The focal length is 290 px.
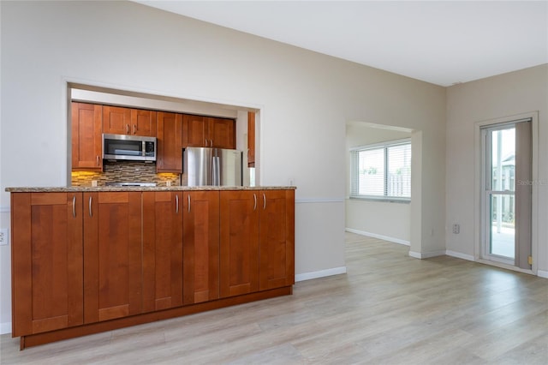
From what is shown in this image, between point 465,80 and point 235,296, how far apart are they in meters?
4.58

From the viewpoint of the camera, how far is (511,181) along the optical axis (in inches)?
157

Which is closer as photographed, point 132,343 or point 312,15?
point 132,343

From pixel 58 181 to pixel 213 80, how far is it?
65.5 inches

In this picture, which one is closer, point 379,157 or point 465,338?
point 465,338

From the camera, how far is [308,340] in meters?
2.09

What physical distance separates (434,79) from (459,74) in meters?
0.33

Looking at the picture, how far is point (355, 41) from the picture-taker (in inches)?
128

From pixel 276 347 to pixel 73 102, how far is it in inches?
172

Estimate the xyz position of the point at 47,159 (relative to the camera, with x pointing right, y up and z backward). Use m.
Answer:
(-1.82, 0.18, -2.30)

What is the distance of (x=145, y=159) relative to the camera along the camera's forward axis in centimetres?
452

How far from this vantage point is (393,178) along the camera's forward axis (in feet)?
19.4

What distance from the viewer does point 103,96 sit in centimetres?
428

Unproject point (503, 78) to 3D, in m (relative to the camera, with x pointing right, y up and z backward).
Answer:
(3.27, 1.48, -4.07)

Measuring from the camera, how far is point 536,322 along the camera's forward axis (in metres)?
2.38

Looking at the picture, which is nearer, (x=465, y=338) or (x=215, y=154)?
(x=465, y=338)

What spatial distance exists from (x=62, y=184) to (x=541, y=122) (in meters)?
5.39

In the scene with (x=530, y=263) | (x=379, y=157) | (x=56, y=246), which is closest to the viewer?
(x=56, y=246)

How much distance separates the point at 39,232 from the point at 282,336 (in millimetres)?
1865

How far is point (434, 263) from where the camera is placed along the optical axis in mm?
4199

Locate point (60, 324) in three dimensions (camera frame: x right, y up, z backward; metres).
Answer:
(-1.50, -0.99, -2.00)

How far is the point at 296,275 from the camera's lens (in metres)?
3.37

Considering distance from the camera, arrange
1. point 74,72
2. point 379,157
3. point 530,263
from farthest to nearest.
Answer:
1. point 379,157
2. point 530,263
3. point 74,72
